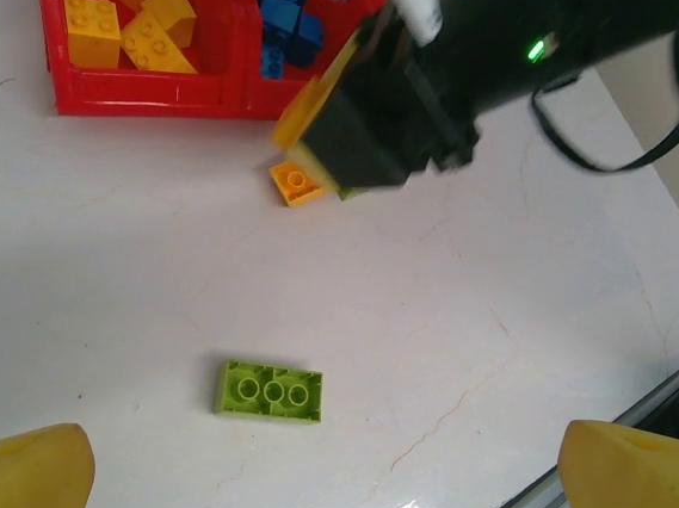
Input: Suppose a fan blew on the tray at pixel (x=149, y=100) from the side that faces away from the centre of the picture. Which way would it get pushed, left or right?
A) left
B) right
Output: B)
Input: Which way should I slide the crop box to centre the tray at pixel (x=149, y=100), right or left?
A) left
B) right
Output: A)
